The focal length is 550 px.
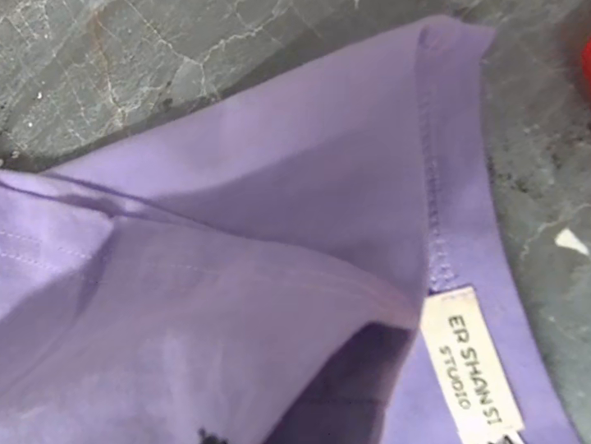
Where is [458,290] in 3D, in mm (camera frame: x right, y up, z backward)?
(44, -16, -161)

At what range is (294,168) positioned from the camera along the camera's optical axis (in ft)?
0.544

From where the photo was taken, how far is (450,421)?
0.167 metres

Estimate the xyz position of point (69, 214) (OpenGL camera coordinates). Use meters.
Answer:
(-0.078, 0.003, -0.182)

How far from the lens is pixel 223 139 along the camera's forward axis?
17.0 cm

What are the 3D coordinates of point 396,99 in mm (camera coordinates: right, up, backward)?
(27, 33, -157)

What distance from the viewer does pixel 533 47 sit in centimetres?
15.1

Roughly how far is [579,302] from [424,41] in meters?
0.077

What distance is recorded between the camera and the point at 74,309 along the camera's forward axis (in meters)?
0.179

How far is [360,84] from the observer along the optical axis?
158 mm

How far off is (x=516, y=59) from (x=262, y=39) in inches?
2.84

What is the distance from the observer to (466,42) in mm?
154

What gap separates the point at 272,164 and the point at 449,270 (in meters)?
0.058

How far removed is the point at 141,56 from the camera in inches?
6.85

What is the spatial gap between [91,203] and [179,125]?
0.040 m

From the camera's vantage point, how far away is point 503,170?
0.157 metres
